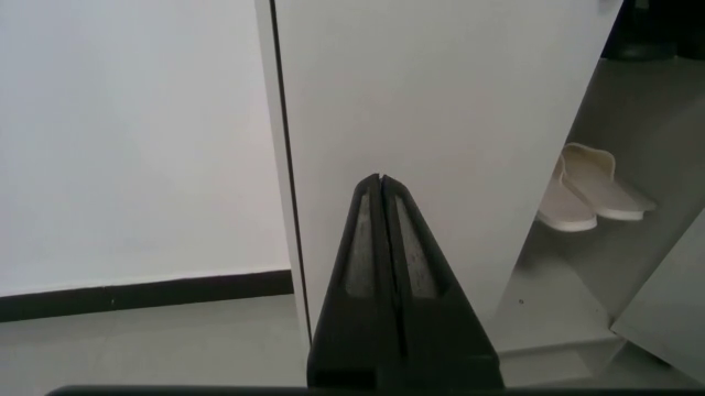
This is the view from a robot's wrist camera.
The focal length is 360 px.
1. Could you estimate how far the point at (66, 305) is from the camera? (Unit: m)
It's about 0.695 meters away.
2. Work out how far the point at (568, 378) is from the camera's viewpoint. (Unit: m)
Around 0.628 meters.
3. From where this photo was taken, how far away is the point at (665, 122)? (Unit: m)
Roughly 0.457 meters from the viewpoint.
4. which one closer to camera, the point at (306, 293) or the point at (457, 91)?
The point at (457, 91), it seems.
